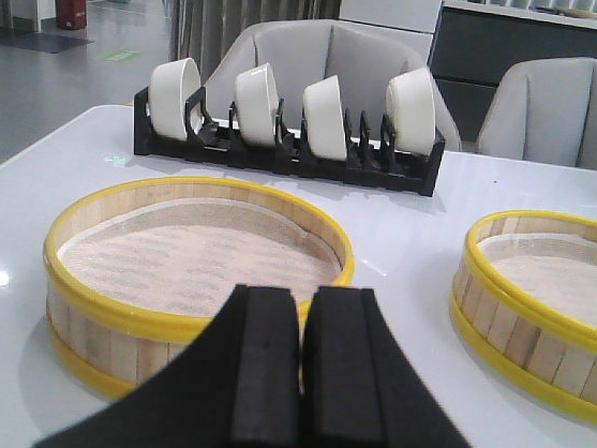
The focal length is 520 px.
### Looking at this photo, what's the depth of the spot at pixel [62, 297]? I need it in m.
About 0.328 m from the camera.

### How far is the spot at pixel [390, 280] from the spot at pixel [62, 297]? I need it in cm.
The distance is about 28.6 cm.

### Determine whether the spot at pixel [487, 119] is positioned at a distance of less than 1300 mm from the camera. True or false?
true

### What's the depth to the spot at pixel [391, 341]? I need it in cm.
Roughly 9.6 cm from the viewpoint.

